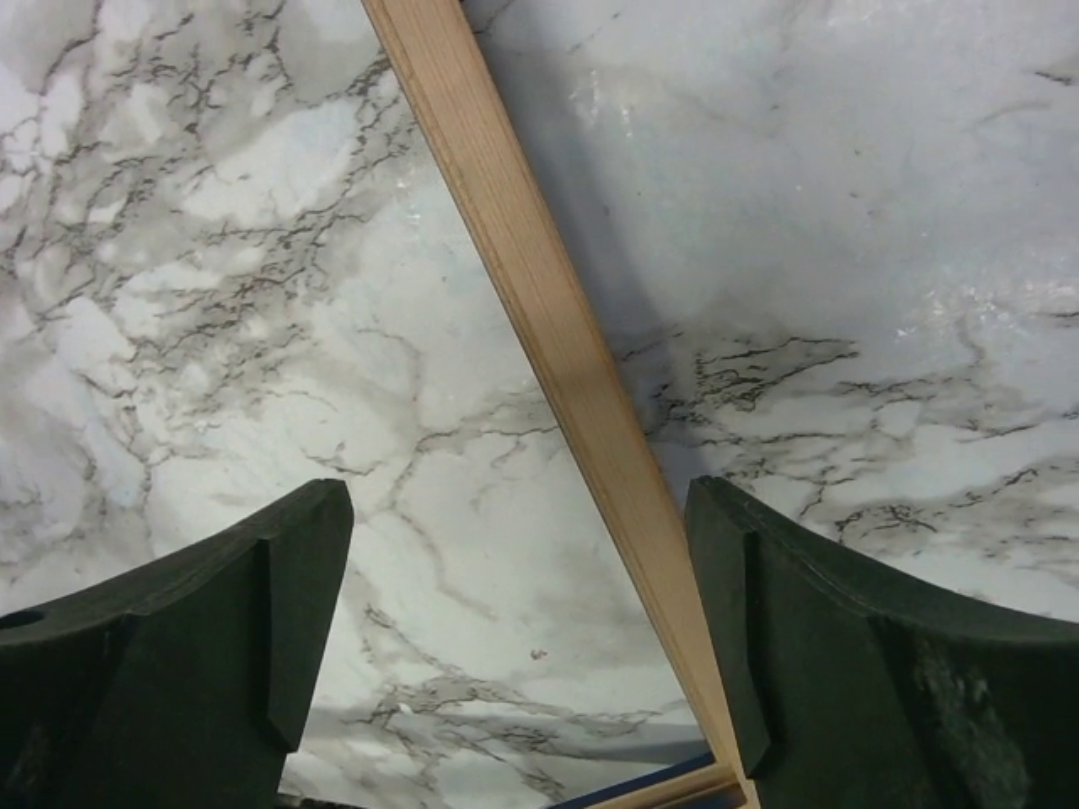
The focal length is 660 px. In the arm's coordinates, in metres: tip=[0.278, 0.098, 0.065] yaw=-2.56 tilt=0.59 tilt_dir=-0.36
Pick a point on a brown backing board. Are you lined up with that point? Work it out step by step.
Brown backing board: pixel (425, 34)
Spot straight below the gripper: (561, 441)
Offset right in the picture ≈ -0.033 m
Offset up in the picture ≈ 0.097 m
Picture right, in the arm's axes = (cos(yaw), sin(yaw)) = (cos(-2.56), sin(-2.56)) = (-0.836, -0.549)
Picture up, in the arm's axes = (-sin(yaw), cos(yaw)) = (0.549, -0.836)
Move = offset right × picture right + offset up × picture up = -0.033 × (-0.836, -0.549) + 0.097 × (0.549, -0.836) = (0.081, -0.063) m
Goal = tip + move = (0.278, 0.098) + (0.081, -0.063) = (0.359, 0.035) m
Distance to move = √(0.081² + (-0.063)²) = 0.103 m
Lined up (within 0.02 m)? 0.103 ≥ 0.02, so no
